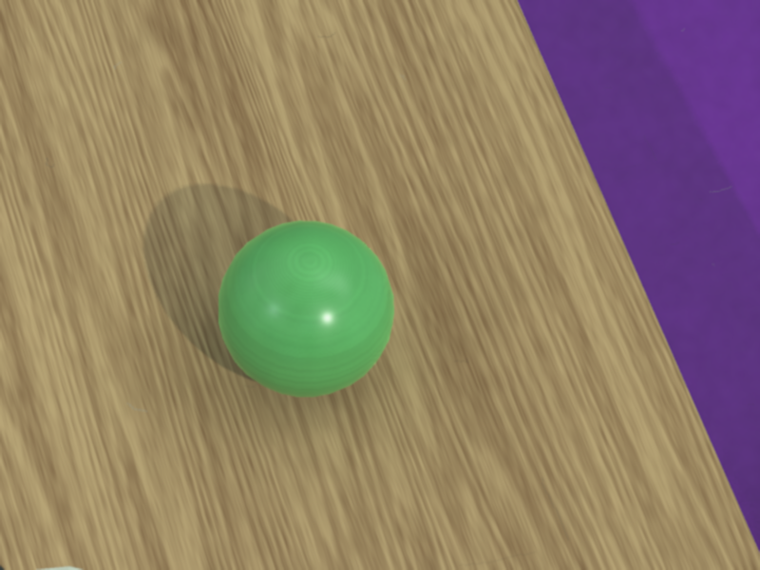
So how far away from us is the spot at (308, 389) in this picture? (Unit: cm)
87.7

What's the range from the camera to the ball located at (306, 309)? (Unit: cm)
86.0

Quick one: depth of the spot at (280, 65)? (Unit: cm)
97.6

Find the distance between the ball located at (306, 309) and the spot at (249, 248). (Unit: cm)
3.2

